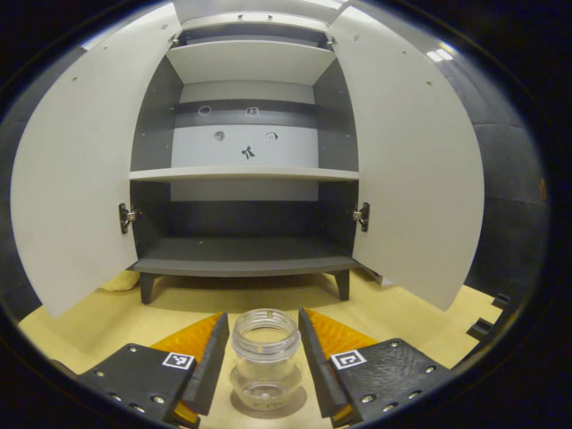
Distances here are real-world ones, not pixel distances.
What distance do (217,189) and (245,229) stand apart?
0.565 ft

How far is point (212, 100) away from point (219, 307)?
29.33 inches

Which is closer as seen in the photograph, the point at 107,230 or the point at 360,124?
the point at 107,230

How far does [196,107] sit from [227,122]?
0.14 m

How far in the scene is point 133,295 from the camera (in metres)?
0.33

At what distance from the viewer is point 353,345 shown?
0.08m

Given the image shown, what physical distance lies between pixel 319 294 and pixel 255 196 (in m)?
0.38

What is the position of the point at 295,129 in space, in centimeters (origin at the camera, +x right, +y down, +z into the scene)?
(4.1, -35.0, 63.1)

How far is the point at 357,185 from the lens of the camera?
0.40 m

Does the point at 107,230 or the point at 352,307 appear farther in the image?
the point at 352,307

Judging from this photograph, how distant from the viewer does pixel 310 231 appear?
2.177ft

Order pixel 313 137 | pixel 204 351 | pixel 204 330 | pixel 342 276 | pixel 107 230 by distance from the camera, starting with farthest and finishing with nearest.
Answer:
pixel 313 137 → pixel 342 276 → pixel 107 230 → pixel 204 330 → pixel 204 351

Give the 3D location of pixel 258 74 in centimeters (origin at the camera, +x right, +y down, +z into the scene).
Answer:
(-7.9, -59.6, 52.6)

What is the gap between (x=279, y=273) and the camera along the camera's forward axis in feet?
1.16

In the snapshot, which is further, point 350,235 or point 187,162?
point 187,162

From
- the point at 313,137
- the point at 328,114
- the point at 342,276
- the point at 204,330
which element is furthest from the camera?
the point at 313,137

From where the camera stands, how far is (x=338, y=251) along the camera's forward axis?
46.9cm

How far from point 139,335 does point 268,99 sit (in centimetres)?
87.6

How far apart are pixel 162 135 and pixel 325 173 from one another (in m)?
0.48

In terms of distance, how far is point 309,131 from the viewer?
2.118 feet

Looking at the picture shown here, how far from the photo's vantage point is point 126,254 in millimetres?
265

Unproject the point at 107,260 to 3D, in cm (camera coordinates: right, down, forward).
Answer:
(-29.4, 8.8, 20.4)

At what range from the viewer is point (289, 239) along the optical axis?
0.56 meters
